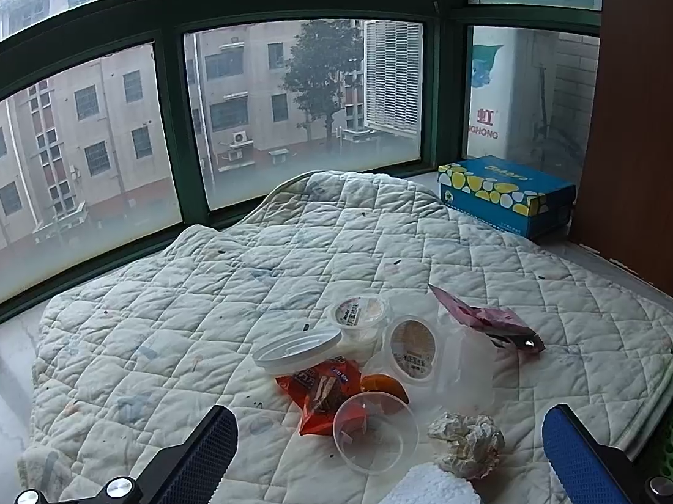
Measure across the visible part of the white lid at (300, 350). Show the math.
Physical size: about 8.4 cm
Opposite edges: (255, 362), (340, 340)
Size in pixels = sqrt((340 - 255)^2 + (362 - 340)^2) = 88 px
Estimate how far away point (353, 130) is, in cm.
80.5
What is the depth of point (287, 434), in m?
0.32
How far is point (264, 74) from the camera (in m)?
0.61
